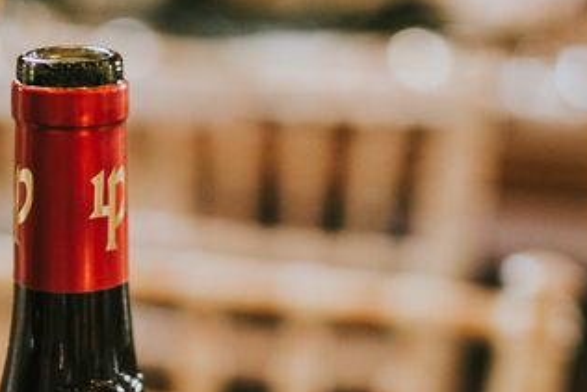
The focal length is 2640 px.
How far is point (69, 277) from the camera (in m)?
0.692
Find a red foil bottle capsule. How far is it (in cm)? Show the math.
Pixel: (71, 188)
Edges: (69, 292), (71, 90)
Apparent size = sqrt((71 - 69)^2 + (292 - 90)^2) = 202 px
Actual size ≈ 5.2 cm
Distance from the camera = focal length * actual size / apparent size = 2640 * 5.2 / 202 = 68.0 cm
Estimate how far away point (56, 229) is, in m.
0.685
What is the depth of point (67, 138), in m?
0.669
